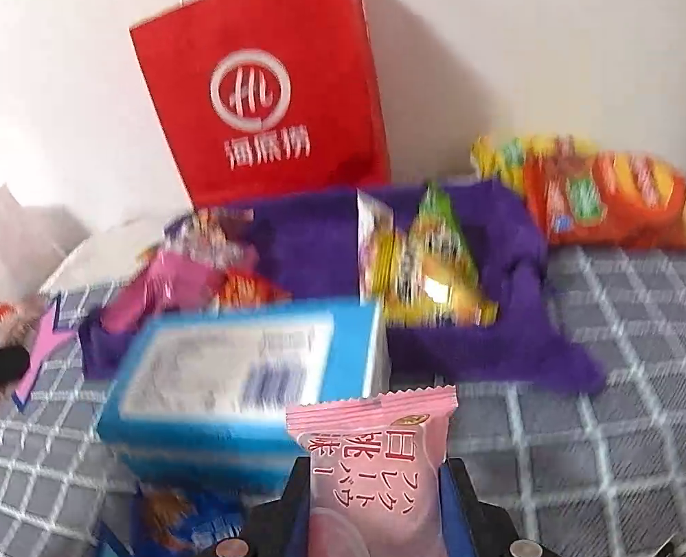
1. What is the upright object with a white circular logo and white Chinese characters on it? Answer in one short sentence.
It is a paper bag with Haidilao branding.
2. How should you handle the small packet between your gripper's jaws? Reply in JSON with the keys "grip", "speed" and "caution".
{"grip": "gentle", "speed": "slow", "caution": "avoid crushing the contents or tearing the wrapper"}
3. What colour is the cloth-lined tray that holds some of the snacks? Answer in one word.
Purple
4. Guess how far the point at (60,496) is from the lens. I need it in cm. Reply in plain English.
Estimated at 22 centimetres.
